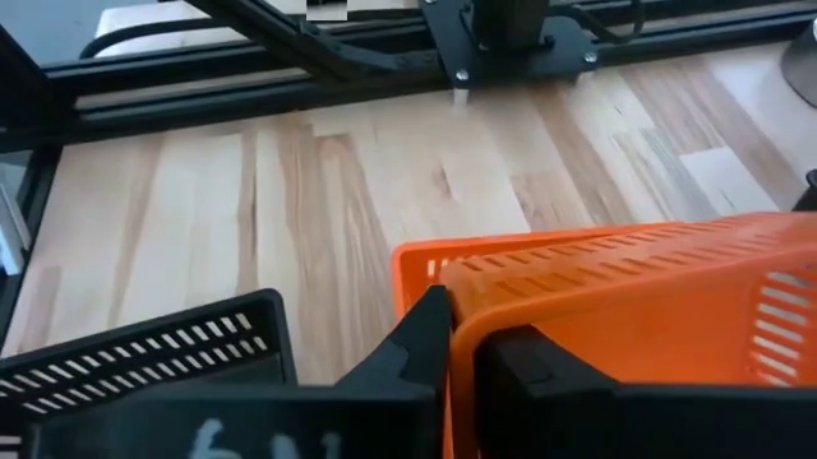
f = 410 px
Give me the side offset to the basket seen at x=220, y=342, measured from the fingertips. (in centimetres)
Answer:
10.9 cm left.
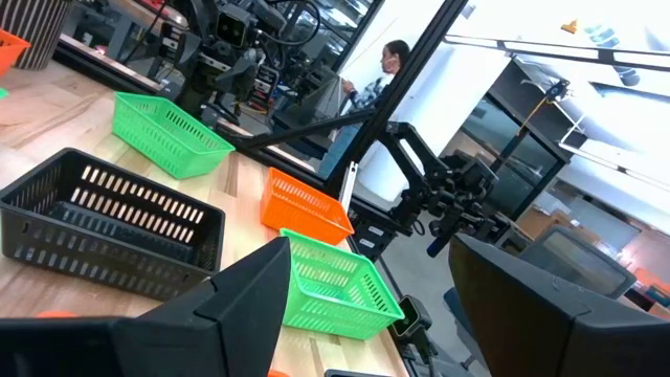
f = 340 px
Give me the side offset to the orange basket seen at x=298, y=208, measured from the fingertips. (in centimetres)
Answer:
7.5 cm left.
